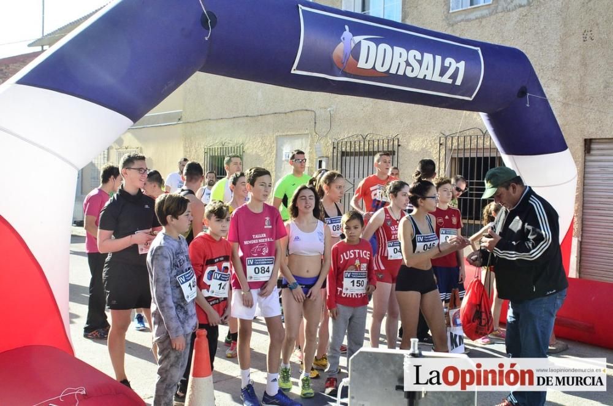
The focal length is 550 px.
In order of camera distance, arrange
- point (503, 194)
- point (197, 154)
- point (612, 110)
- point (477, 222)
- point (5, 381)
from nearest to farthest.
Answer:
point (5, 381), point (503, 194), point (612, 110), point (477, 222), point (197, 154)

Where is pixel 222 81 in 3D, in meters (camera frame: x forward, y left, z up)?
(15.69, 2.39, 3.47)

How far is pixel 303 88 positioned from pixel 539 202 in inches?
86.9

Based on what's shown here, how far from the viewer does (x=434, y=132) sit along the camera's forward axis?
10766 millimetres

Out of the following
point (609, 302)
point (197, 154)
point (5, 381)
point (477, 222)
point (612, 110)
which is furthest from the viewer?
point (197, 154)

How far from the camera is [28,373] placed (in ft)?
10.3

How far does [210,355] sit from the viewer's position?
4.28m

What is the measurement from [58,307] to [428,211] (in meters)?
3.08

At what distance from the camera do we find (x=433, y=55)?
5.32 meters

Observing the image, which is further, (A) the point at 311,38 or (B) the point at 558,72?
(B) the point at 558,72

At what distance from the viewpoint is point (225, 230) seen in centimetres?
435

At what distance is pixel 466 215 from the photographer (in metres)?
10.5

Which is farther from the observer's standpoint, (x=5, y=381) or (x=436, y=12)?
(x=436, y=12)

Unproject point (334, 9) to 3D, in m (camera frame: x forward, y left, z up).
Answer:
(4.85, -0.25, 1.71)

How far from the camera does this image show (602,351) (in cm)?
598

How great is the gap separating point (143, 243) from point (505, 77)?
4.14 m

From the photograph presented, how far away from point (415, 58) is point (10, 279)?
12.6 feet

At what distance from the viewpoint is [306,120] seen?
1330 centimetres

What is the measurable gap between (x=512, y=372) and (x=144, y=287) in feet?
9.73

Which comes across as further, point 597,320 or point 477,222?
point 477,222

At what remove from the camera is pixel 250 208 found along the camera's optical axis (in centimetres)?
463

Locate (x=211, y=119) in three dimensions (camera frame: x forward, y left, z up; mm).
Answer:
(16188, 2791, 2465)

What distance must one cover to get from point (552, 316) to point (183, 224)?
2769 mm
